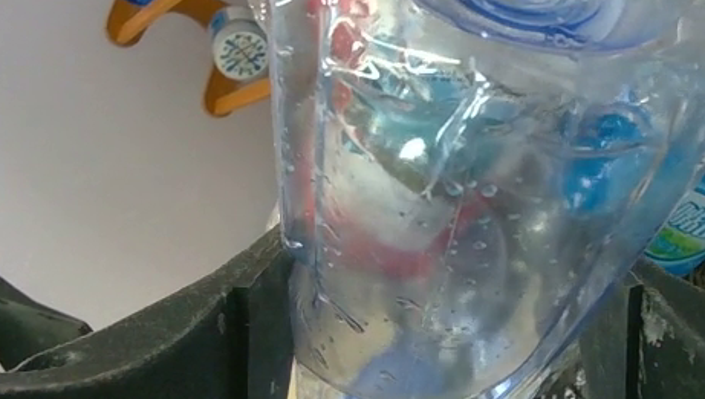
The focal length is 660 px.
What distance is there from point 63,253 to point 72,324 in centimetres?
54.5

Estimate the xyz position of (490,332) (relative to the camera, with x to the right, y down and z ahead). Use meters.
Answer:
(0.022, 0.021, 0.105)

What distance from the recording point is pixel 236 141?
37.30 inches

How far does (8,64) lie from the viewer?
80.3 cm

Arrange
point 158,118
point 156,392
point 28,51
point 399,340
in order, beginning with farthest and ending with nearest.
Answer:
point 158,118
point 28,51
point 399,340
point 156,392

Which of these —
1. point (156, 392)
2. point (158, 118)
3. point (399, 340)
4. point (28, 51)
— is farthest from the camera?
point (158, 118)

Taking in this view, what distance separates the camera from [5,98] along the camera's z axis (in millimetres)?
807

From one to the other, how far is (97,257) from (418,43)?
86.3 cm

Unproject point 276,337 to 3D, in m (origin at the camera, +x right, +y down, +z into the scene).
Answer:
(-0.013, 0.024, 0.122)

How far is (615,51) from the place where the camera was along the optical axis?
0.082 meters

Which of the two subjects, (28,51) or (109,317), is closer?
(28,51)

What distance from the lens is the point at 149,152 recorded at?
89.1 centimetres

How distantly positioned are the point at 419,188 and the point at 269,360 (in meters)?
0.046

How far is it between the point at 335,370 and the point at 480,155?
0.178ft

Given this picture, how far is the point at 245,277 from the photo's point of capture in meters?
0.111

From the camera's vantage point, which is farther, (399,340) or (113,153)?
(113,153)

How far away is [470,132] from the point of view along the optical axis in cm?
8.4

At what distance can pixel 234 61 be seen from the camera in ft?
2.482

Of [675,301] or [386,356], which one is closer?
[675,301]

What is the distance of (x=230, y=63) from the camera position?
2.488 ft

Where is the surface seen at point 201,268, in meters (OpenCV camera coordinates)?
(-0.203, 0.093, 0.947)

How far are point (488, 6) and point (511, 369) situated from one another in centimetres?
6.1
